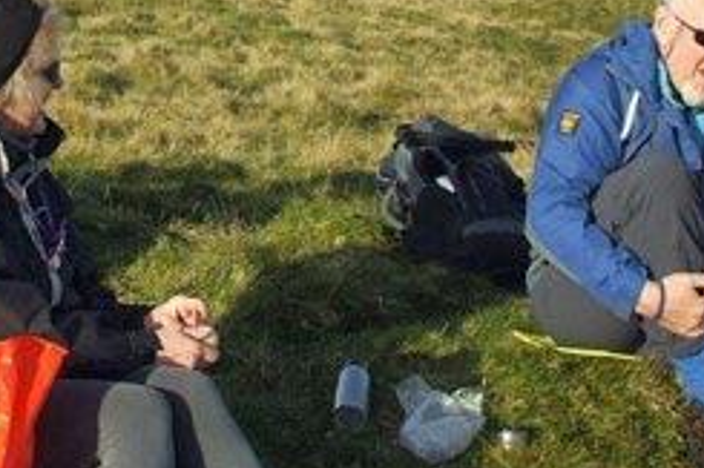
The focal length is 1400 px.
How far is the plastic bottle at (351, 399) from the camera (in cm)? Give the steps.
Endpoints: (354, 361), (349, 429)
Physical size ≈ 23.1 cm
Size in the image = √((354 − 349)² + (429 − 361)²) = 68 px
Distance = focal length × physical size ÷ size in the image = 1400 × 23.1 ÷ 68 = 475.6 cm
